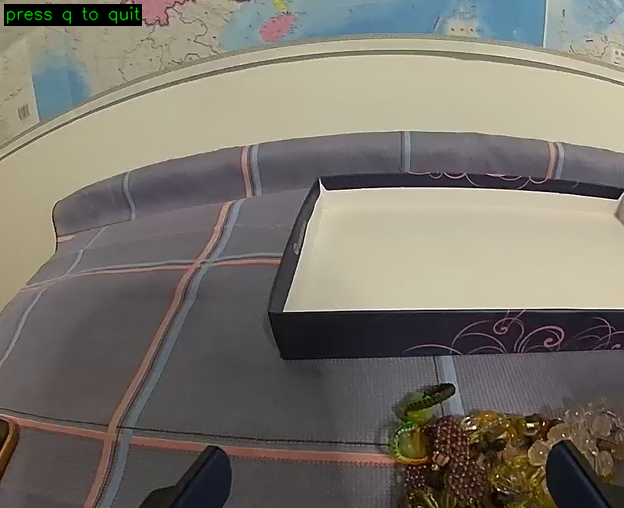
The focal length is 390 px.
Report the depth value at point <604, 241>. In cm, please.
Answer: 26.1 cm
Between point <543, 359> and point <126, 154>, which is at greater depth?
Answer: point <126, 154>
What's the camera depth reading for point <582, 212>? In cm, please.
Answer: 30.0 cm
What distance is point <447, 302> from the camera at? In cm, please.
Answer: 22.0 cm
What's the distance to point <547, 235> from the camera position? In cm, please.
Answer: 27.3 cm
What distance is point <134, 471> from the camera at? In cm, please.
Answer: 15.0 cm
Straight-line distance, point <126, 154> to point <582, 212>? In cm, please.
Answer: 52.9 cm
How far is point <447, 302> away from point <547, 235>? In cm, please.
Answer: 13.0 cm
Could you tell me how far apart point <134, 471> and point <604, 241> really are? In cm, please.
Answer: 37.1 cm
